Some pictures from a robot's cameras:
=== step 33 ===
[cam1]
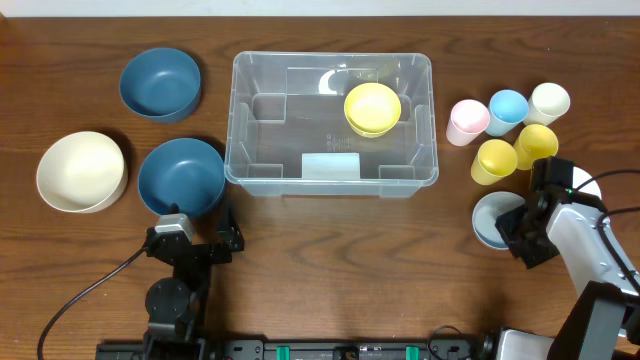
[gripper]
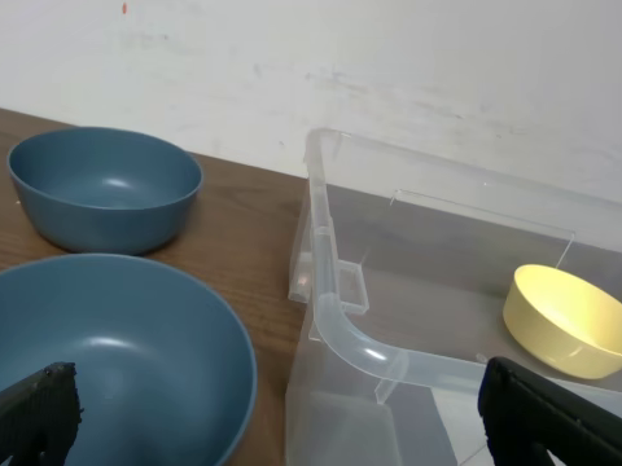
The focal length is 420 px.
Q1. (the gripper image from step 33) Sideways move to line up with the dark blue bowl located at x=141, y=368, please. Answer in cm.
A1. Just about 8.4 cm left.

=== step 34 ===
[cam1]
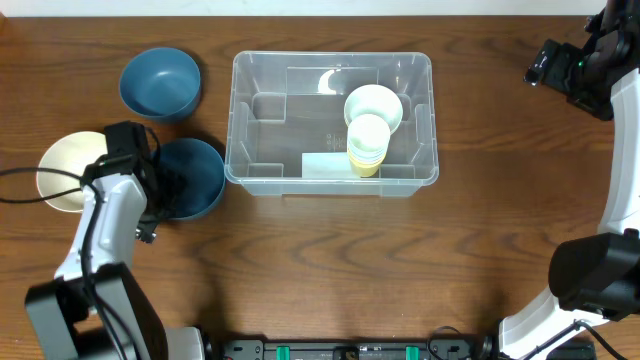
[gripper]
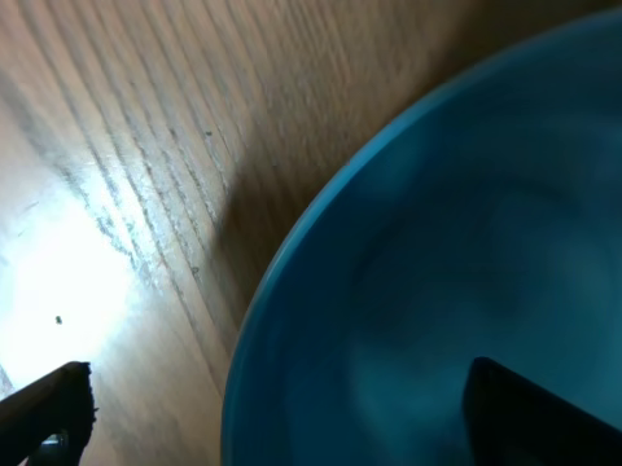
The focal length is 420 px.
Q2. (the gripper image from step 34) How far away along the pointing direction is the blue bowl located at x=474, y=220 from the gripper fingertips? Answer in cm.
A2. The blue bowl located at x=474, y=220 is 5.6 cm ahead.

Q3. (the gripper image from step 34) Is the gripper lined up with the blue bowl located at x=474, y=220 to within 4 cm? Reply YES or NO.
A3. NO.

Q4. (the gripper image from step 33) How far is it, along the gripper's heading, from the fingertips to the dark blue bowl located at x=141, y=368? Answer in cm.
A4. 13.8 cm ahead.

